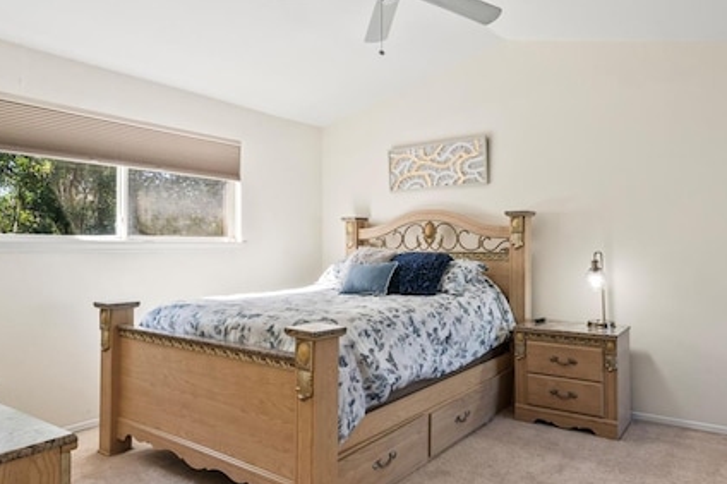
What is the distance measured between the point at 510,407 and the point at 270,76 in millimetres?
3083

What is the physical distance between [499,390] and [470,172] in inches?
68.6

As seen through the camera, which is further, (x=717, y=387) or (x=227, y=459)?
(x=717, y=387)

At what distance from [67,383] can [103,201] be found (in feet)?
3.99

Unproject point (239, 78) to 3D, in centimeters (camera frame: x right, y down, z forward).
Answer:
(-91, -124, 406)

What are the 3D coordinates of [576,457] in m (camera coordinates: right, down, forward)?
(1.21, 1.22, 2.77)

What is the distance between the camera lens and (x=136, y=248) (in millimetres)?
3836

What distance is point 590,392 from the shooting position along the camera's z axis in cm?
308

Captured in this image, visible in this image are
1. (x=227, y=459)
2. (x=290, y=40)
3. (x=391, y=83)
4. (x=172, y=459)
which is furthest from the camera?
(x=391, y=83)

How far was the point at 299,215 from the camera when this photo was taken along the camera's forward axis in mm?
5061

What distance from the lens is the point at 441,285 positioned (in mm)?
3635

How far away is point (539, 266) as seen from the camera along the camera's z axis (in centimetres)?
382

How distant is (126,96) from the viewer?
12.5 feet

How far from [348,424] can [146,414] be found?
1300 mm

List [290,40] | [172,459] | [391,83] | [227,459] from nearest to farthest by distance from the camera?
1. [227,459]
2. [172,459]
3. [290,40]
4. [391,83]

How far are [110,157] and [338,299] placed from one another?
186 cm

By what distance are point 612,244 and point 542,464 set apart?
1616 mm

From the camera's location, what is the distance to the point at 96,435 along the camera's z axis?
3.43 m

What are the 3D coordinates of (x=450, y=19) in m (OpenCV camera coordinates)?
(0.62, -1.55, 3.57)

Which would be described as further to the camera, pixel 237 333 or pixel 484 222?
pixel 484 222

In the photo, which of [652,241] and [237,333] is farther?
[652,241]

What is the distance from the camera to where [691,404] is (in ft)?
10.3

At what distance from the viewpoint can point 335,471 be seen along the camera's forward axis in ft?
6.96
